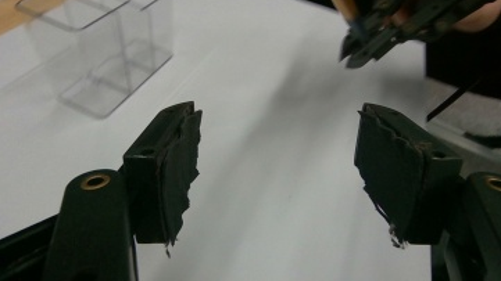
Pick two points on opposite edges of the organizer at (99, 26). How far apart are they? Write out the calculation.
Physical span ≈ 13.1 cm
Edges: (43, 66), (170, 12)
Span in the image = √((170 − 43)² + (66 − 12)²) = 138 px
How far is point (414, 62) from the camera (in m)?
0.456
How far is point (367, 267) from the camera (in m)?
0.241
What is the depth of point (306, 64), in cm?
40.8
